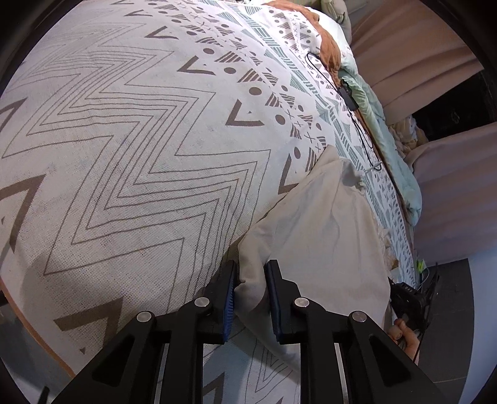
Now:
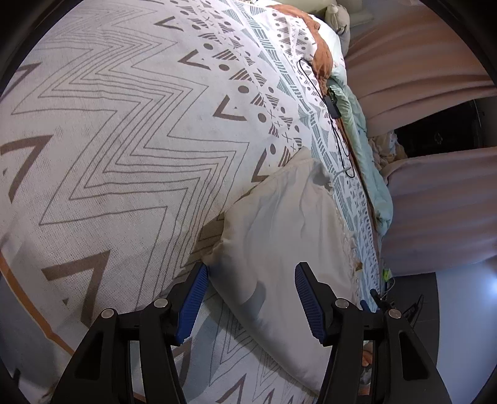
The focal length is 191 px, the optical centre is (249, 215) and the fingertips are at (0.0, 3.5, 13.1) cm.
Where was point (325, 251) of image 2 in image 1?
[364, 256]
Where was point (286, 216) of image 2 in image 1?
[318, 226]
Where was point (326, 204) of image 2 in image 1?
[360, 206]
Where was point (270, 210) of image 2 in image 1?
[300, 221]
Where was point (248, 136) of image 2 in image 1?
[268, 143]
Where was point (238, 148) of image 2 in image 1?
[258, 158]
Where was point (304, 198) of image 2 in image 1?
[336, 203]
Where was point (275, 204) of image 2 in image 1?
[305, 214]
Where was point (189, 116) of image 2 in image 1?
[198, 129]
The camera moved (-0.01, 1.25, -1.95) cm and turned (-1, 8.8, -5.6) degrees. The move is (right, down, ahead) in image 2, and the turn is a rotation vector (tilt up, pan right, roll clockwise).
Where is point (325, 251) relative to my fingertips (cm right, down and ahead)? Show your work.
In image 1: (364, 256)
Lens distortion: too large to triangulate
Depth: about 26.6 cm
Right of the camera: about 11.2 cm
Down from the camera: about 5.3 cm
From the fingertips = (right, down, depth) - fingertips = (11.2, 5.3, 26.6) - (0.0, 3.5, 13.1) = (11.2, 1.8, 13.5) cm
Is that point where the fingertips would close? no
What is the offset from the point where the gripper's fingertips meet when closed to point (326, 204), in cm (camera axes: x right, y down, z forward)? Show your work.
In image 1: (360, 206)
Lens distortion: too large to triangulate
Depth: about 29.2 cm
Right of the camera: about 12.3 cm
Down from the camera: about -1.7 cm
From the fingertips = (right, down, depth) - fingertips = (12.3, -1.7, 29.2) - (0.0, 3.5, 13.1) = (12.3, -5.2, 16.1) cm
Is that point where the fingertips would close? no
